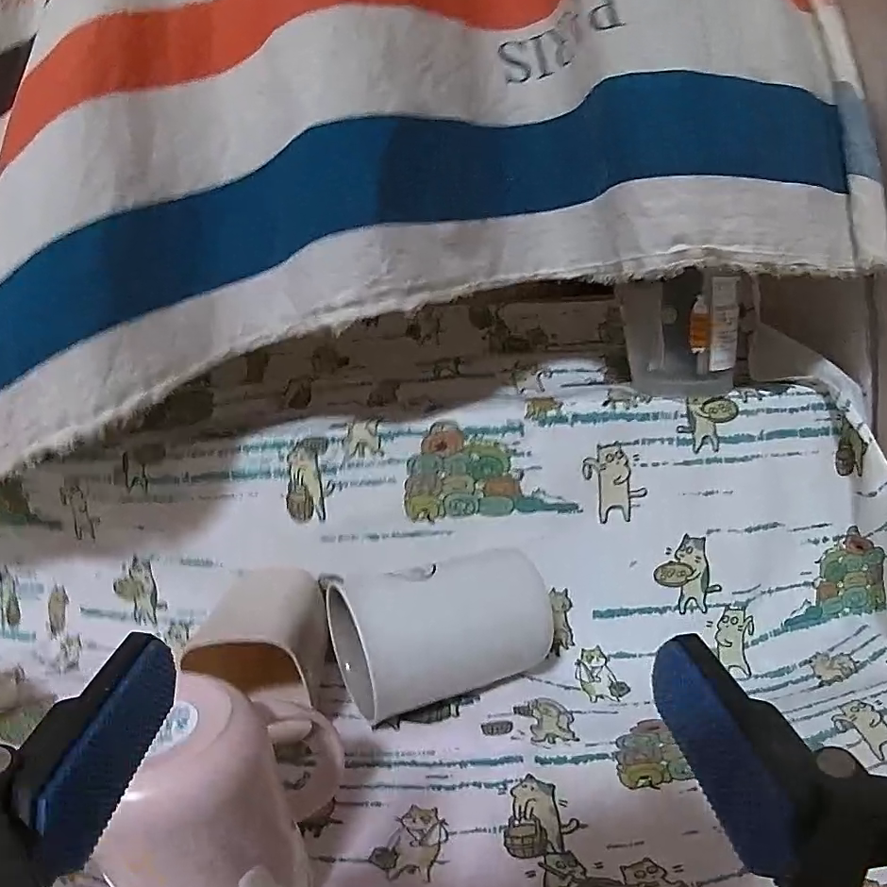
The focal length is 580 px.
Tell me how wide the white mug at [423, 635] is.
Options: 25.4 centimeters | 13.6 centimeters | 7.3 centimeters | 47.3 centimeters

7.3 centimeters

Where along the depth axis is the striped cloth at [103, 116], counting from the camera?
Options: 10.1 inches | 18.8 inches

10.1 inches

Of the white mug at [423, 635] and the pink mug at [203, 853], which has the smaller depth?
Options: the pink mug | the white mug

the pink mug

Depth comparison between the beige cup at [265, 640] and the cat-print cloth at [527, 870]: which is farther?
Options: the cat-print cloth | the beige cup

the beige cup

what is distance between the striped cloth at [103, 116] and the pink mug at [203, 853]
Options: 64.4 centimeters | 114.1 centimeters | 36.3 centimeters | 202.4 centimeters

36.3 centimeters

